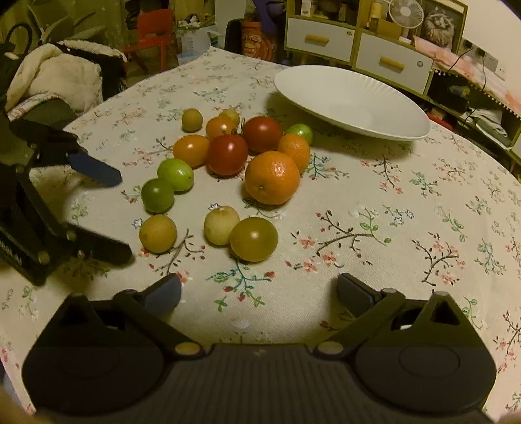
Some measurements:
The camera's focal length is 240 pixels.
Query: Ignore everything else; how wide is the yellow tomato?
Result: 3.0 cm.
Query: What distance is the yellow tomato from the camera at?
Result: 14.7 cm.
